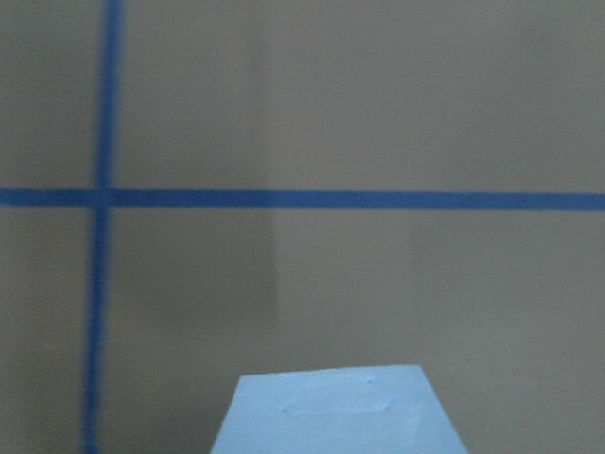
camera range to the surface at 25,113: 22.7 cm
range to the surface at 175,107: 22.8 cm
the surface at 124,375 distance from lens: 24.1 cm
